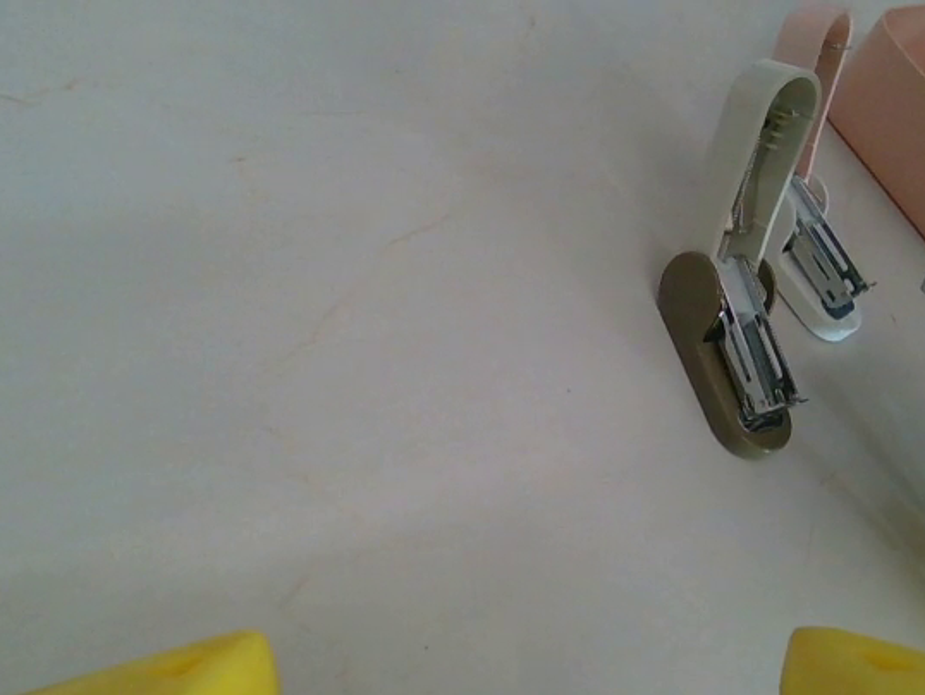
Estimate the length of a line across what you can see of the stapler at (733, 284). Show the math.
Actual span ≈ 10.6 cm
Opposite edges: (724, 447), (746, 71)
Span in pixels = √((746 - 724)² + (447 - 71)²) = 377 px
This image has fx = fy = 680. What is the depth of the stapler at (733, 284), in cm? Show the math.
Distance = focal length × actual span / span in pixels = 680 × 10.6 / 377 = 19.1 cm
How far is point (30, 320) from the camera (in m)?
0.14
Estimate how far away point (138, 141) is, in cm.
16.9
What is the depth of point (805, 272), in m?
0.25
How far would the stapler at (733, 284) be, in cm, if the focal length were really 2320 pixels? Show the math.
Distance = focal length × actual span / span in pixels = 2320 × 10.6 / 377 = 65.2 cm
